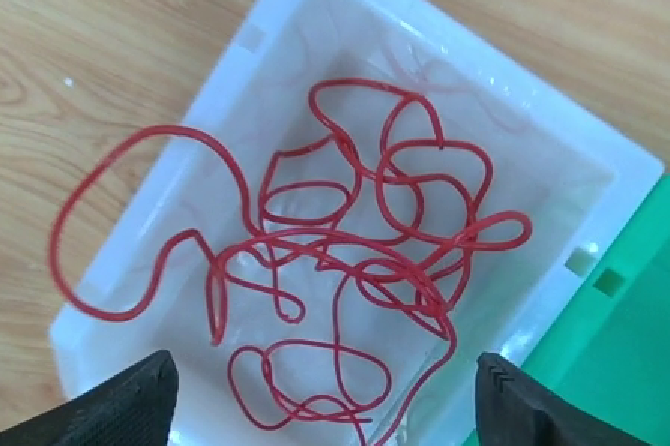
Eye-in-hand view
I need the approach-axis distance from the fingertips to the white plastic bin @ 338,23.
10.2 cm
